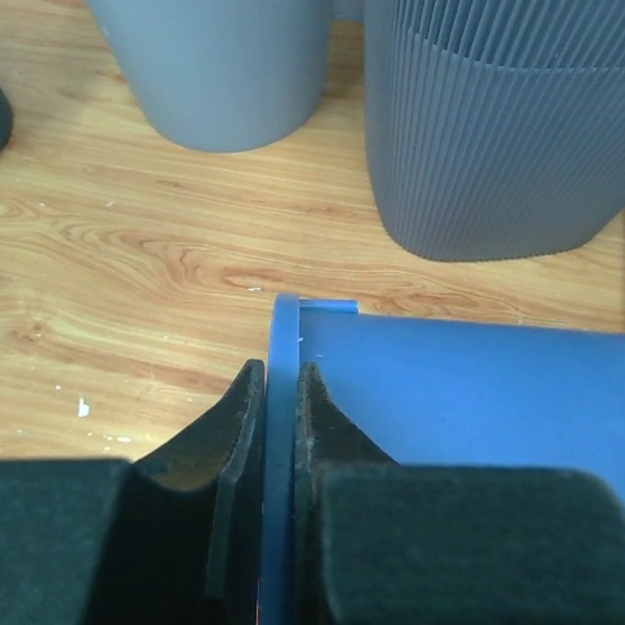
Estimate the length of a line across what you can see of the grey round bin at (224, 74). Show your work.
Actual span ≈ 17.8 cm
Edge pixels: (125, 76), (324, 76)
Span in pixels = 324 − 125 = 199 px
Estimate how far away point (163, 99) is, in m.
0.436
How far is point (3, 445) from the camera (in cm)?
36.7
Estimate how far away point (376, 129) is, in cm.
38.5
